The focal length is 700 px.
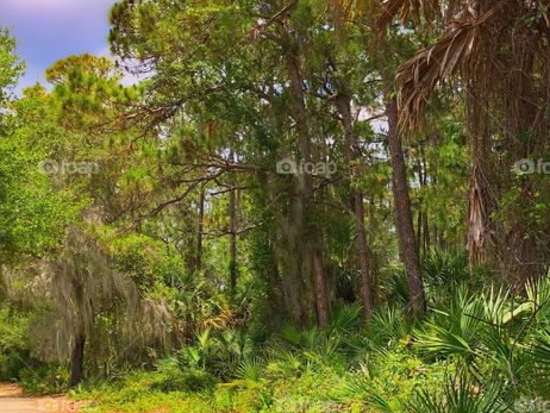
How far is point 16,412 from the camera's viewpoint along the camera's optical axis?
59.4 ft

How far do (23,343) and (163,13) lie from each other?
19.6 metres

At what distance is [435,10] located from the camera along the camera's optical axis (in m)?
7.52

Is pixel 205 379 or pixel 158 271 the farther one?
pixel 158 271

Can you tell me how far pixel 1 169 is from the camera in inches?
621

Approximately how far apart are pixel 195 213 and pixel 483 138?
2746cm

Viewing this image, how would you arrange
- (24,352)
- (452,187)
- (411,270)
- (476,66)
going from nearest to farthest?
(476,66) < (411,270) < (452,187) < (24,352)

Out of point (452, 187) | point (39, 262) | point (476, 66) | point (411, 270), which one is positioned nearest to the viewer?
point (476, 66)

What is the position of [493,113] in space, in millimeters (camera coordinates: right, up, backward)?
(2032, 857, -6503)

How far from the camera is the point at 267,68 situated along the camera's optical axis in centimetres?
1844

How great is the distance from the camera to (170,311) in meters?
22.4

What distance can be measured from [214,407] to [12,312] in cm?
1912

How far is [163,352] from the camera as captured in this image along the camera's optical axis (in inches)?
868

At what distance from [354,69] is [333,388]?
1010cm

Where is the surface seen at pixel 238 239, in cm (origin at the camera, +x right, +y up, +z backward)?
(-133, -125, -2560)

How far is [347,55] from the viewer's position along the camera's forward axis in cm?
1783

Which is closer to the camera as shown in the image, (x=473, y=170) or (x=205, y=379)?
(x=473, y=170)

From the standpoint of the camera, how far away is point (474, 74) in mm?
6433

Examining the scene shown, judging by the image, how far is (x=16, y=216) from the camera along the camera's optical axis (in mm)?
15680

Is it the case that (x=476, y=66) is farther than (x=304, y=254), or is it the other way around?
(x=304, y=254)

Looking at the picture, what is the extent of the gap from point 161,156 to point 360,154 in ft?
18.2

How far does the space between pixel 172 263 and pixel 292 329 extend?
6.84m

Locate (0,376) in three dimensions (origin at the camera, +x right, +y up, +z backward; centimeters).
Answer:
(-1397, -869, -3525)
